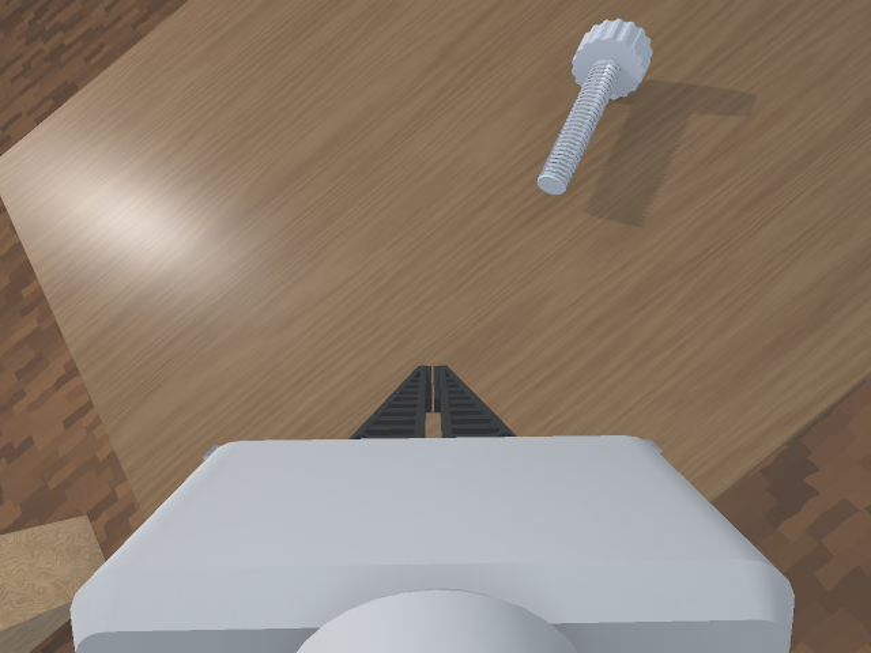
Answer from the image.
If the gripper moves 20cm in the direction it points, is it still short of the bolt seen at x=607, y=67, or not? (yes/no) no
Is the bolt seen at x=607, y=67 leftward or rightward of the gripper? right
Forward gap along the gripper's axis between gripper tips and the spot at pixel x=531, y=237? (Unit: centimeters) 11.7
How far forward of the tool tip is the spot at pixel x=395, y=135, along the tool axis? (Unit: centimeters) 17.8
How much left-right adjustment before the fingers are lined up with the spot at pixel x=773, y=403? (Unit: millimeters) 196 right
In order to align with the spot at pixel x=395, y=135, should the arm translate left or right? left
